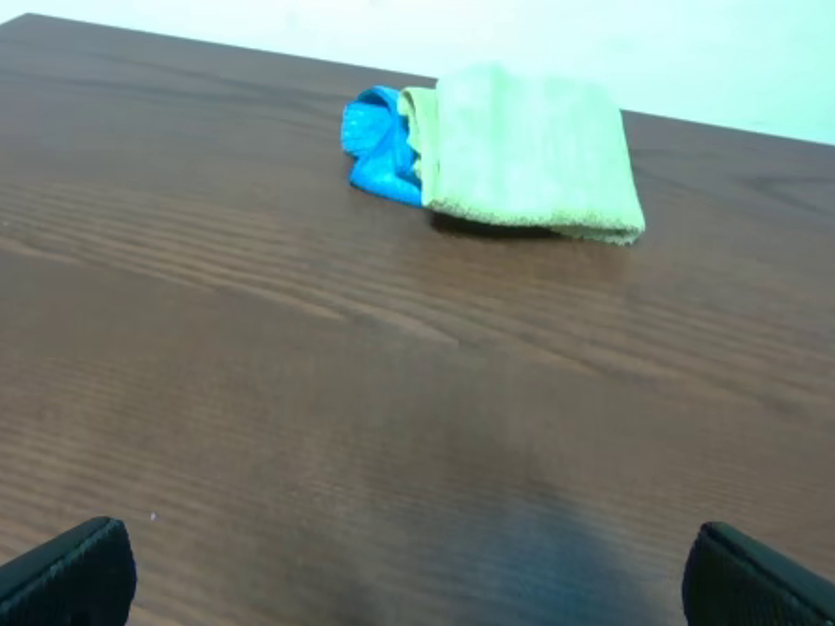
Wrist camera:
Which direction, right or left, gets the blue cloth at (375,146) over to the green cloth at (517,138)? Answer in JSON.
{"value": "right"}

Avoiding the green cloth at (517,138): gripper up or down in frame? Answer in JSON.
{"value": "down"}

